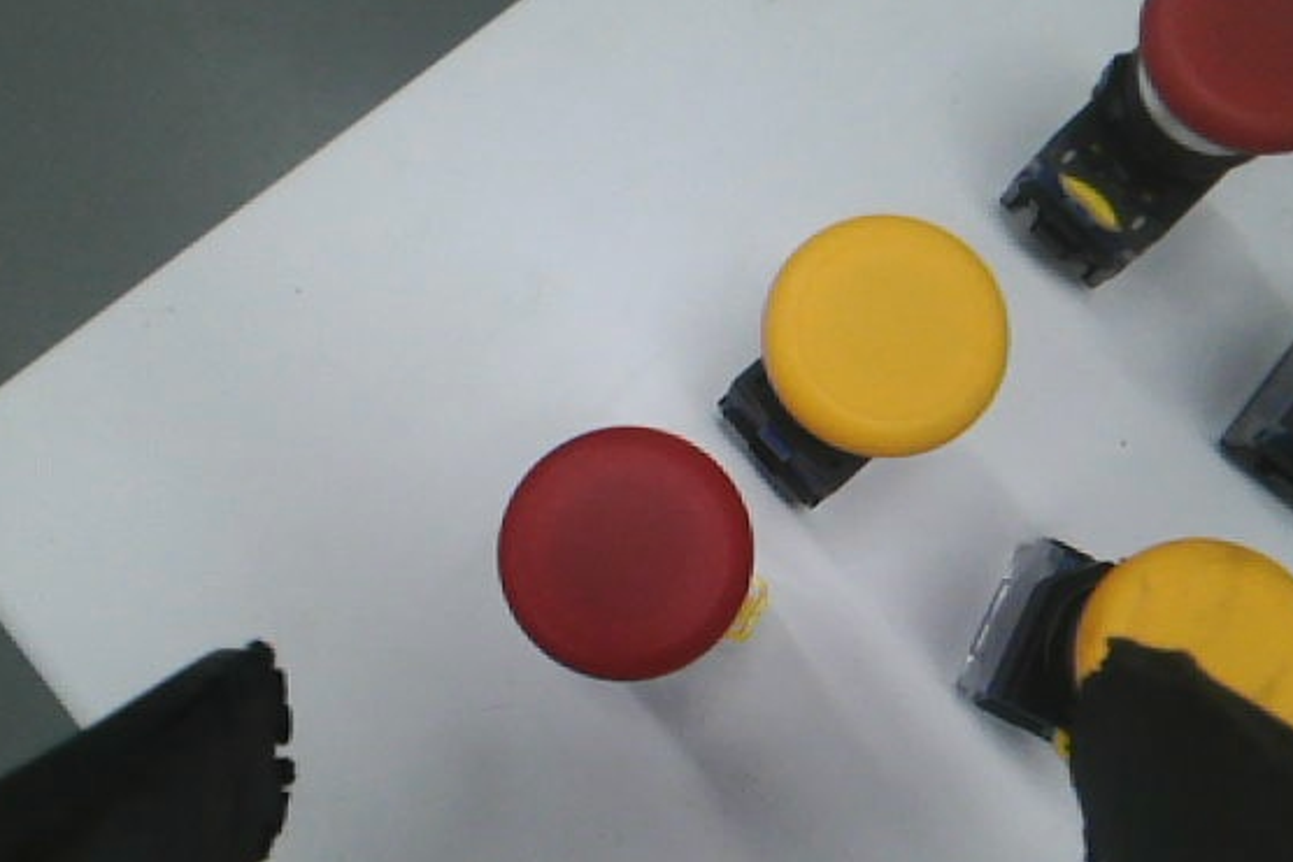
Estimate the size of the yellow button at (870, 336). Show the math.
Actual span ~ 3.7 cm
Endpoints: (763, 336), (1005, 336)
Span in pixels = 1005 - 763 = 242 px
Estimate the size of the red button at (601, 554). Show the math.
Actual span ~ 3.8 cm
Endpoints: (498, 554), (752, 554)
Span in pixels = 752 - 498 = 254 px
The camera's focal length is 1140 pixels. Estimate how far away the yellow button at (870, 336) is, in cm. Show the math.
Distance from the camera = focal length * actual span / span in pixels = 1140 * 3.7 / 242 = 17.4 cm
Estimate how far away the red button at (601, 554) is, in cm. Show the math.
Distance from the camera = focal length * actual span / span in pixels = 1140 * 3.8 / 254 = 17.1 cm
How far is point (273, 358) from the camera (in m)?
0.247
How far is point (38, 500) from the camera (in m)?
0.241
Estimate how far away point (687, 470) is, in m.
0.172
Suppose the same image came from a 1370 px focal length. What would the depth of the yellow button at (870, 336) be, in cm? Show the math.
Distance from the camera = focal length * actual span / span in pixels = 1370 * 3.7 / 242 = 20.9 cm
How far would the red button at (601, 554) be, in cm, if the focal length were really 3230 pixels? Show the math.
Distance from the camera = focal length * actual span / span in pixels = 3230 * 3.8 / 254 = 48.3 cm
